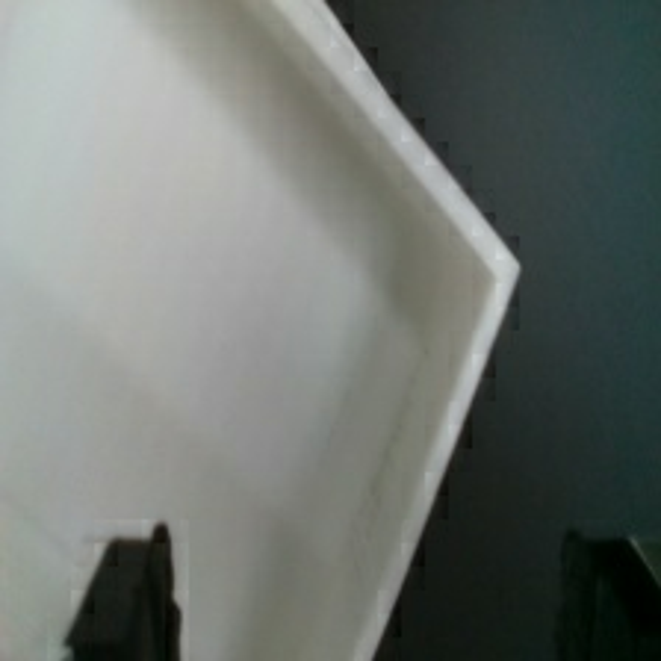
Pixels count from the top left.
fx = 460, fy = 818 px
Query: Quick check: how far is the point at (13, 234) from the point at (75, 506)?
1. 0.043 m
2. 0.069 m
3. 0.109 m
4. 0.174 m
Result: 2
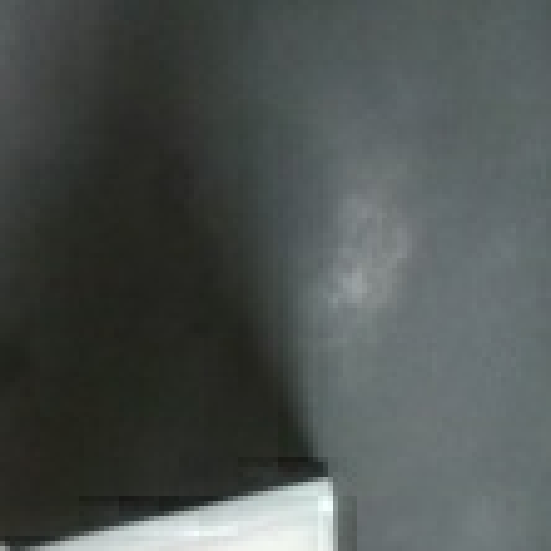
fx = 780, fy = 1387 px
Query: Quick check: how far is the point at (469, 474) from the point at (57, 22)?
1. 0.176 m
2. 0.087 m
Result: 2
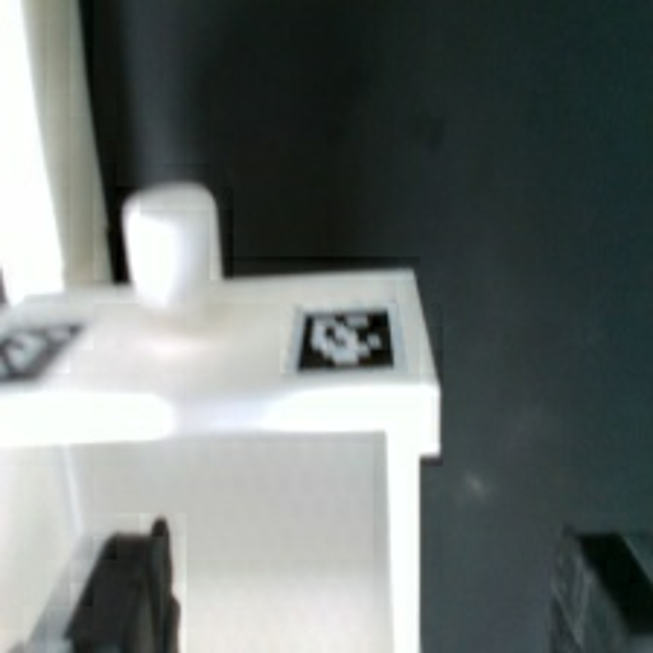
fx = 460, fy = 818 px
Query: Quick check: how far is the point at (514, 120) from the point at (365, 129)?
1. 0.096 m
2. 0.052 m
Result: 2
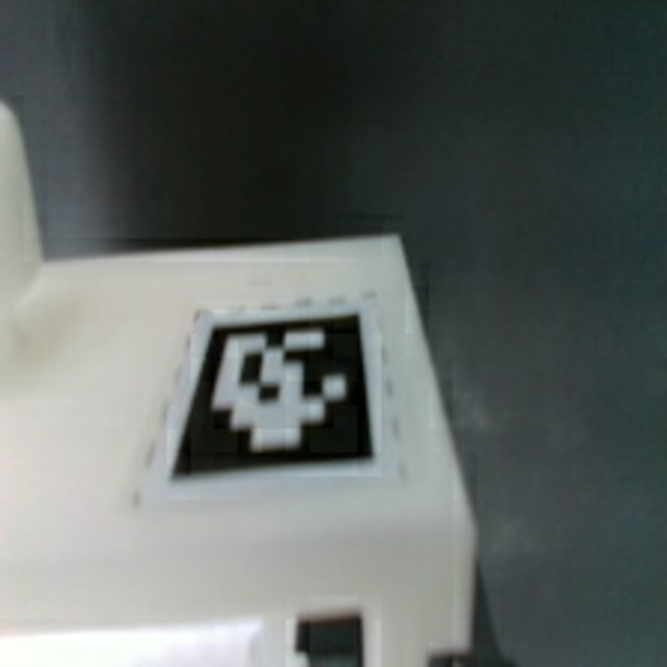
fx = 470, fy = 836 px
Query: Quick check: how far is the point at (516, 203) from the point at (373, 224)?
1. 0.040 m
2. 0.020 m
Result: 1
